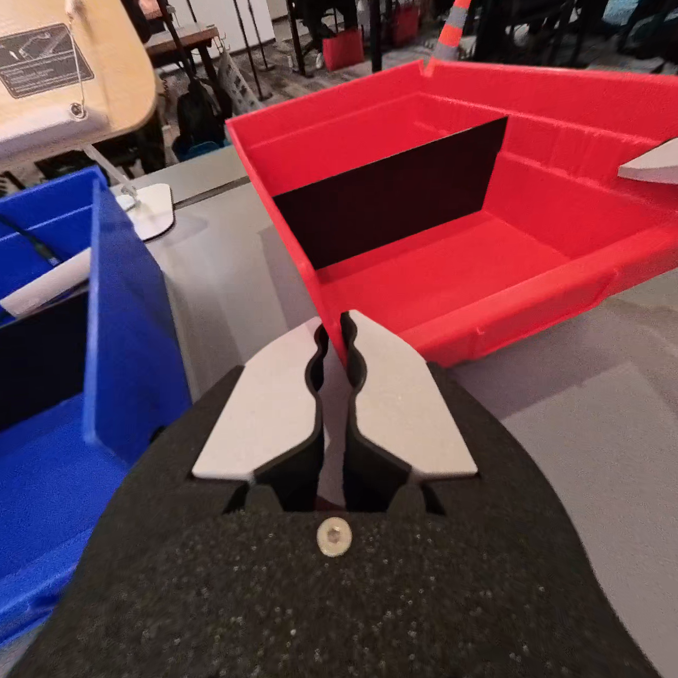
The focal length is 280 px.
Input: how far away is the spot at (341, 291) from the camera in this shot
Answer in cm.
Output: ~24 cm.
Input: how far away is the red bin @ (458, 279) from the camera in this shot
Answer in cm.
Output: ~22 cm.
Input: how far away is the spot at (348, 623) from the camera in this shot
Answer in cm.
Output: ~4 cm.
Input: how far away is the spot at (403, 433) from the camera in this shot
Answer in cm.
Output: ~7 cm.
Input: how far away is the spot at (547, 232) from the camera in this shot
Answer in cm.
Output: ~22 cm.
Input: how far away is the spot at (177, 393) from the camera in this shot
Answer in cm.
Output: ~18 cm.
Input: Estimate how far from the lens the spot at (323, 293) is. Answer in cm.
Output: ~24 cm.
